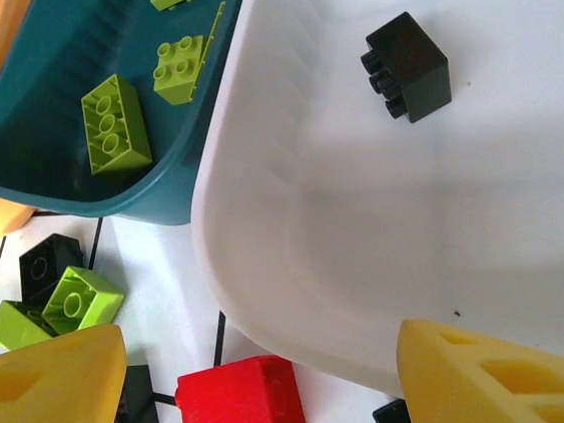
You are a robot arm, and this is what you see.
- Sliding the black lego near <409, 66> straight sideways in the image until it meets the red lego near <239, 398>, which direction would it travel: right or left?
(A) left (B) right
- (A) left
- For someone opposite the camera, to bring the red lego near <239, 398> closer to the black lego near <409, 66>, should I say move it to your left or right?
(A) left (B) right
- (A) left
